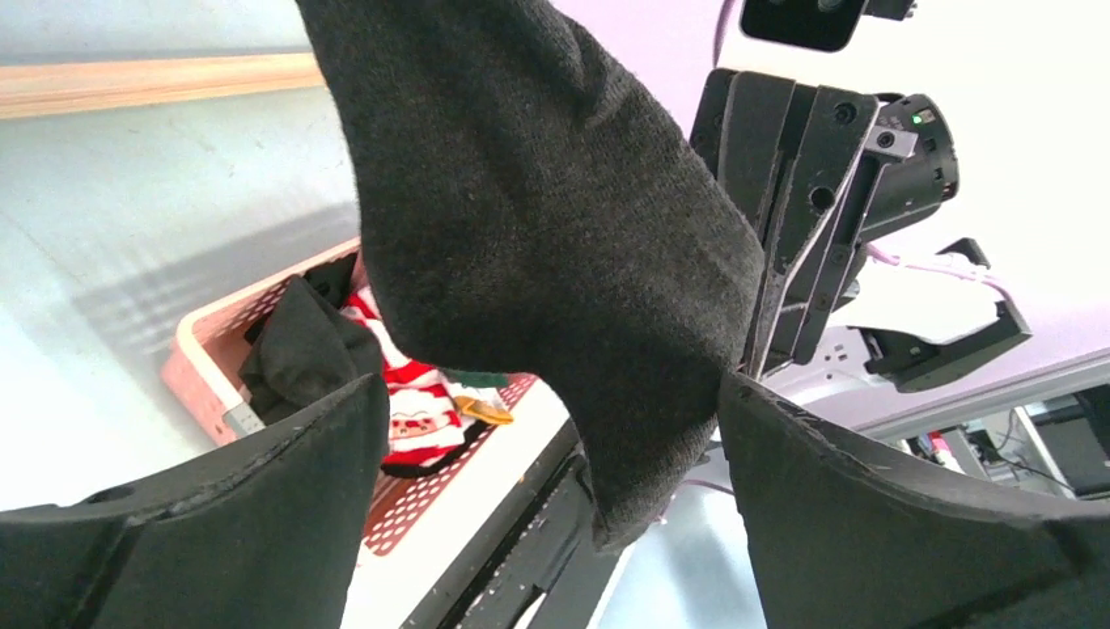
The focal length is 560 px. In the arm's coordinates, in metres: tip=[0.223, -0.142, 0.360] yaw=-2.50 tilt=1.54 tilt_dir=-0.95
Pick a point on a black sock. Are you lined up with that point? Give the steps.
Black sock: pixel (564, 256)
Going straight down, the gripper lands at: (169, 592)
Error right in the image ≈ -0.013 m, ignoring height (the point only appears right of the landing spot because of the viewpoint)
Error up in the image ≈ 0.026 m
Image right, in the arm's axes = (cos(yaw), sin(yaw)) = (cos(-2.50), sin(-2.50)) = (-0.801, -0.598)
Image up, in the arm's axes = (-sin(yaw), cos(yaw)) = (0.598, -0.801)
Move = error right · image right + error up · image up = -0.013 · (-0.801, -0.598) + 0.026 · (0.598, -0.801) = (0.026, -0.013) m
Goal = tip + move = (0.223, -0.142) + (0.026, -0.013) = (0.249, -0.155) m
Distance to move = √(0.026² + (-0.013)²) = 0.029 m
Lined up (within 0.02 m)? 0.029 ≥ 0.02, so no
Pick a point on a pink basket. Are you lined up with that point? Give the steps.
Pink basket: pixel (217, 321)
Going straight down, the gripper lands at: (169, 592)
Error right in the image ≈ -0.046 m, ignoring height (the point only appears right of the landing spot because of the viewpoint)
Error up in the image ≈ 0.158 m
Image right, in the arm's axes = (cos(yaw), sin(yaw)) = (cos(-2.50), sin(-2.50)) = (-0.801, -0.598)
Image up, in the arm's axes = (-sin(yaw), cos(yaw)) = (0.598, -0.801)
Move = error right · image right + error up · image up = -0.046 · (-0.801, -0.598) + 0.158 · (0.598, -0.801) = (0.131, -0.099) m
Goal = tip + move = (0.223, -0.142) + (0.131, -0.099) = (0.354, -0.241) m
Distance to move = √(0.131² + (-0.099)²) = 0.164 m
Lined up (within 0.02 m)? 0.164 ≥ 0.02, so no
